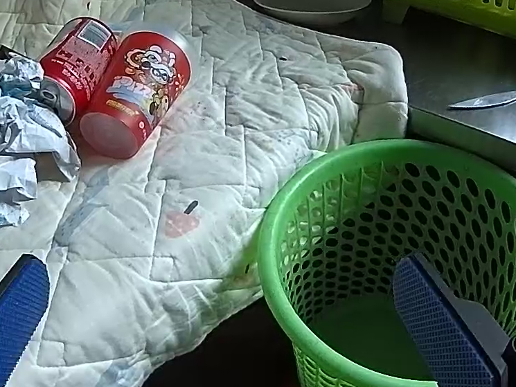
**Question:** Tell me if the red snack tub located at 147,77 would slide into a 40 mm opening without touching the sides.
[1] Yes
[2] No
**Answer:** [2] No

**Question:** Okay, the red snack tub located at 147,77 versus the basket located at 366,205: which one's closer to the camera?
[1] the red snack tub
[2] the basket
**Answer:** [1] the red snack tub

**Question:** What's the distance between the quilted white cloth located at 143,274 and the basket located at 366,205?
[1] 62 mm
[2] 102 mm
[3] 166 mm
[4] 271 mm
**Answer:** [4] 271 mm

